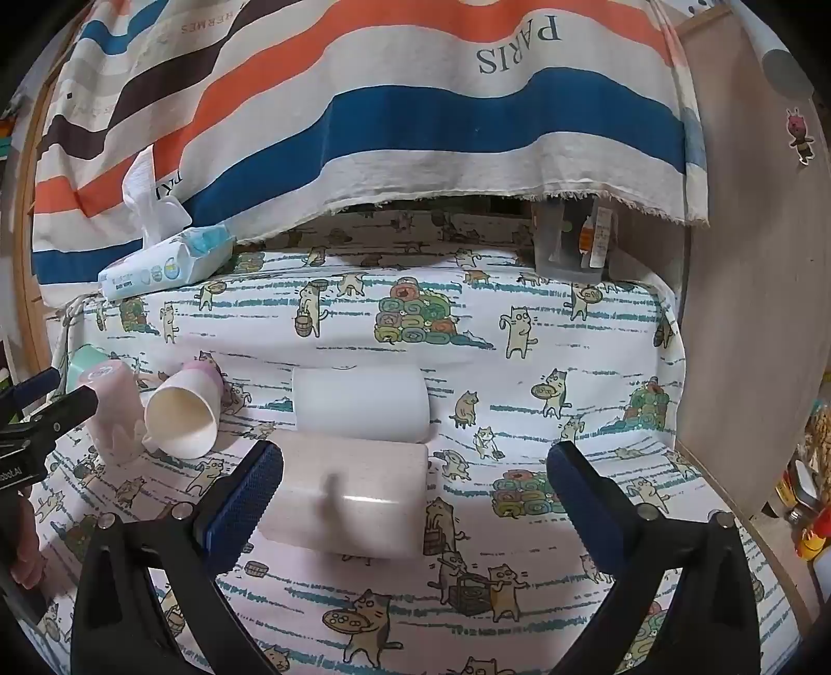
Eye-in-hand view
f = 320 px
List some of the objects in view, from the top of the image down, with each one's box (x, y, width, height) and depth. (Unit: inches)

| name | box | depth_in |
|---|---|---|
| clear plastic container | [532, 197, 73, 88] | 10.3 |
| wet wipes pack | [98, 223, 137, 78] | 11.3 |
| white cylinder | [145, 363, 77, 96] | 11.0 |
| white cylinder | [292, 365, 138, 78] | 10.0 |
| white cylinder | [258, 430, 169, 128] | 5.9 |

